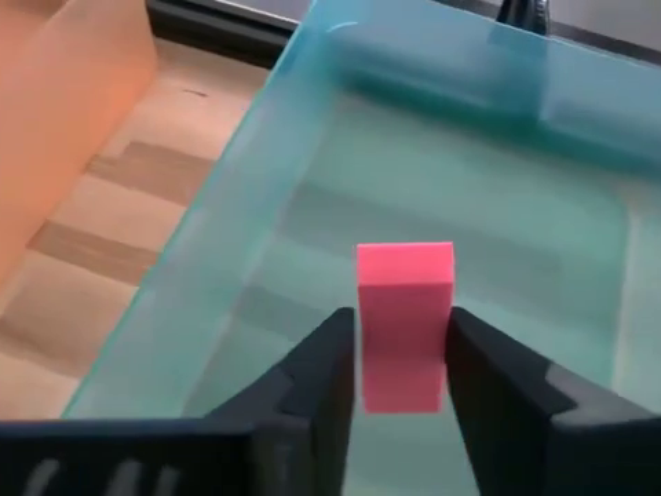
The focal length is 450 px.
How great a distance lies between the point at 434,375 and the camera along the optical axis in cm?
10.6

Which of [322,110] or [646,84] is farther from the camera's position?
[322,110]

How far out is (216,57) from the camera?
263mm

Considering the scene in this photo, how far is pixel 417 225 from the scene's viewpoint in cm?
21.8

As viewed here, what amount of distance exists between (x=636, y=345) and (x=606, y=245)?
0.050 meters

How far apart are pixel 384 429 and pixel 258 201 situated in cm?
11.4

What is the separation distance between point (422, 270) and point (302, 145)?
15.0 cm

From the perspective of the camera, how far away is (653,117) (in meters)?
0.190

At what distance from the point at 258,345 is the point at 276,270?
3.5cm

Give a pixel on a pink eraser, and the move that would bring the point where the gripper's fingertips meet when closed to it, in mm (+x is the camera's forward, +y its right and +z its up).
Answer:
[404,324], offset (-10, -2, 2)

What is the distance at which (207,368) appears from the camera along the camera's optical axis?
19.1 centimetres

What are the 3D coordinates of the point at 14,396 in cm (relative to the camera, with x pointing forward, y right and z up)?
(18.7, -12.7, -6.0)

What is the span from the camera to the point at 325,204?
0.222m

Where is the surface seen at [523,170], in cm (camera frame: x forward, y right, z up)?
(23.0, 10.3, 4.1)

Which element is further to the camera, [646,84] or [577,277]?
[577,277]

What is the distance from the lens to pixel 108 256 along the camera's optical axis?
212 millimetres

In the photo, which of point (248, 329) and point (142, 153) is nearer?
point (248, 329)

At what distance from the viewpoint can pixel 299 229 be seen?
8.55 inches
